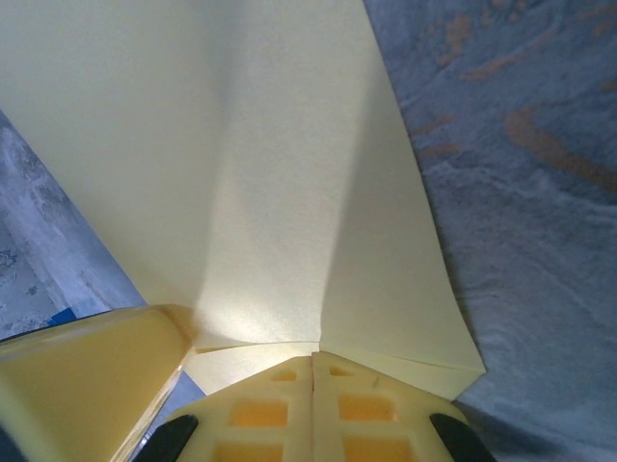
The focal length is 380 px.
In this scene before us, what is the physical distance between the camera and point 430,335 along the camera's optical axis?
0.064 m

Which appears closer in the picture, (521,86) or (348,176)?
(521,86)

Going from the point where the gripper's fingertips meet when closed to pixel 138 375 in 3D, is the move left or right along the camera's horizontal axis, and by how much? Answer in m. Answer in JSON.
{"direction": "left", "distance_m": 0.043}

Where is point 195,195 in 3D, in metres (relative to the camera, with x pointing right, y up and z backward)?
(-0.027, 0.008, -0.090)

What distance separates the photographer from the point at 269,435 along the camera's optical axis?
0.059 metres

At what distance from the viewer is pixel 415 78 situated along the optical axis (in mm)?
47

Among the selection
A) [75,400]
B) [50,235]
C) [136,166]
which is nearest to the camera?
[75,400]

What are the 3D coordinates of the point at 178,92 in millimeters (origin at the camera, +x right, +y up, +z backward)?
(-27, 28, -76)

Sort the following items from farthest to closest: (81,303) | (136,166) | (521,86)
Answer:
(81,303) → (136,166) → (521,86)

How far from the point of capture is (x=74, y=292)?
33.6cm

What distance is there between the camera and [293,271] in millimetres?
81

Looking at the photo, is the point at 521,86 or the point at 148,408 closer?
the point at 521,86

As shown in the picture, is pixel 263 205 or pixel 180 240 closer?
pixel 263 205

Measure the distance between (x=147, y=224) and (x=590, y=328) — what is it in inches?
4.22

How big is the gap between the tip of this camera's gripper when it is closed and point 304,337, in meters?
0.010

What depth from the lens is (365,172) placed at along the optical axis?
0.058m

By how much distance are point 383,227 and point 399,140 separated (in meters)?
0.015

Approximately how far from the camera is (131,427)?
0.279 ft

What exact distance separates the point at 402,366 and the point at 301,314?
2.6cm

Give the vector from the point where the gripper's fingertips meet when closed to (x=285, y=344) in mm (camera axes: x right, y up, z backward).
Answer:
(-7, 5, -7)

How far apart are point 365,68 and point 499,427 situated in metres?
0.062

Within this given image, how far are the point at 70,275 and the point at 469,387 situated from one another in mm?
332

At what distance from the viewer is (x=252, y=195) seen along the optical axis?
0.077 m

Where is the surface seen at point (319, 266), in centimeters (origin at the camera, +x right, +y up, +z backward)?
(0.2, -0.7, -7.5)

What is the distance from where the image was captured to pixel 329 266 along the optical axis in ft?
0.240

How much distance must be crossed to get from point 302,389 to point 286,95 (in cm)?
5.4

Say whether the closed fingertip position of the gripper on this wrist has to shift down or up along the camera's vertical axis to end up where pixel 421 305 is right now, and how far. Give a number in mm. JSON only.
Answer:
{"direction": "up", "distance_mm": 23}
